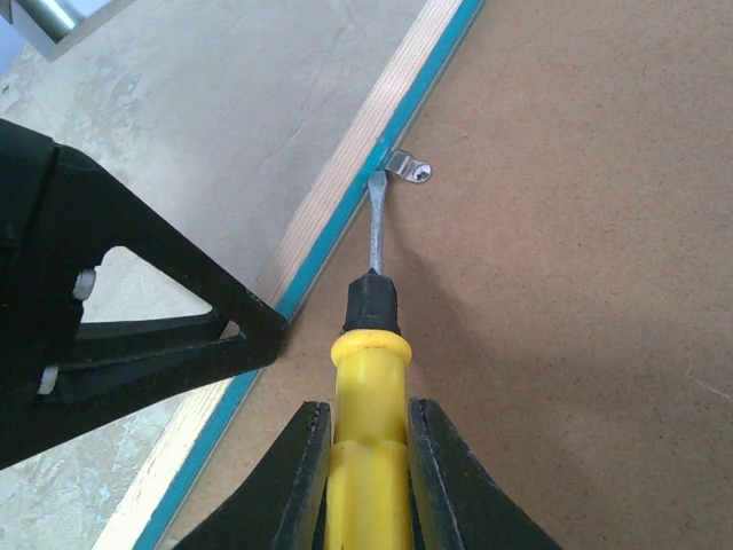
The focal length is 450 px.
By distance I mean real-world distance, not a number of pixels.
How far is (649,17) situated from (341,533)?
16.6 cm

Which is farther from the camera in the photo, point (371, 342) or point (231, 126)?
point (231, 126)

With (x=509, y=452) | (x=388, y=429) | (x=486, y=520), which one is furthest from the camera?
(x=509, y=452)

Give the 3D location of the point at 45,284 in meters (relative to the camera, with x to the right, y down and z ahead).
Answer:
(-0.063, 0.002, 0.087)

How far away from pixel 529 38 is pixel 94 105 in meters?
0.279

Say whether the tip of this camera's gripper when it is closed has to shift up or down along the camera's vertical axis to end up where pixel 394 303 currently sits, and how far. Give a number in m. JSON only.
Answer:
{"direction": "up", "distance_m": 0.026}

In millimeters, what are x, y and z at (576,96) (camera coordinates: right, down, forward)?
(65, -55, 139)

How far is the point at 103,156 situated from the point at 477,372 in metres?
0.255

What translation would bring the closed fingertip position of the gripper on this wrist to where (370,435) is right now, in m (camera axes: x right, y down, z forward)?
(0.000, -0.002, -0.009)

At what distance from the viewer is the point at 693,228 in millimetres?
111

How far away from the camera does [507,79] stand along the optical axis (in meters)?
0.153

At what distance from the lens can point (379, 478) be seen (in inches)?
3.20

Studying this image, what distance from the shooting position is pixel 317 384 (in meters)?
0.144

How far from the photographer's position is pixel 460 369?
0.124 meters

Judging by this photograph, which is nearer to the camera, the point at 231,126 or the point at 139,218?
the point at 139,218

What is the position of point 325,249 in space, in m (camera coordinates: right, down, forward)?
(-0.015, -0.008, 0.160)

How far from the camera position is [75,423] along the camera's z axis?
3.95 inches

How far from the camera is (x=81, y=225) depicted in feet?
0.292

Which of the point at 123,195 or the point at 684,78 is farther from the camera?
the point at 684,78

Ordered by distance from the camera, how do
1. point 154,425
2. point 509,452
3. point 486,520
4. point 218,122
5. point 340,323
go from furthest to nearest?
1. point 218,122
2. point 154,425
3. point 340,323
4. point 509,452
5. point 486,520

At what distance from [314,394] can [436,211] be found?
0.233ft

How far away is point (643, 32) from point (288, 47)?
0.516ft

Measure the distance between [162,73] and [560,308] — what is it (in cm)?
26.8

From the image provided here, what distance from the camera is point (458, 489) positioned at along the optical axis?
6.1 centimetres

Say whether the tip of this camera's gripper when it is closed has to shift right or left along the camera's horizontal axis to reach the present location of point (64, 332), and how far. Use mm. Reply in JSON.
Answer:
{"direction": "left", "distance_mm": 64}

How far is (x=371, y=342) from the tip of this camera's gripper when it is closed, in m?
0.018

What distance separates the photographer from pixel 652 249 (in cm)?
11.4
